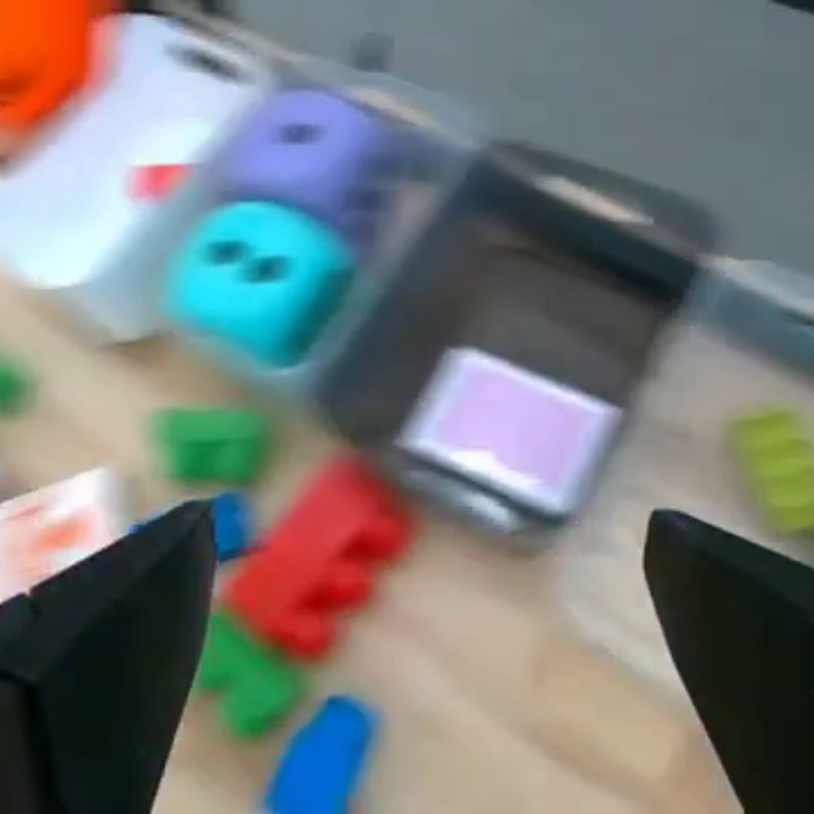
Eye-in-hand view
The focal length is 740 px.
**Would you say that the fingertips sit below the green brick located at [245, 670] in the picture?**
No.

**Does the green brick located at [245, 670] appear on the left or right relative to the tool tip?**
For the green brick located at [245, 670], it's left.

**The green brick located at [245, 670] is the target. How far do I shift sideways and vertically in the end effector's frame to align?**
It's 6.9 cm left and 18.7 cm down.

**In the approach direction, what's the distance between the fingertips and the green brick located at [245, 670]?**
I'd say 19.3 cm.

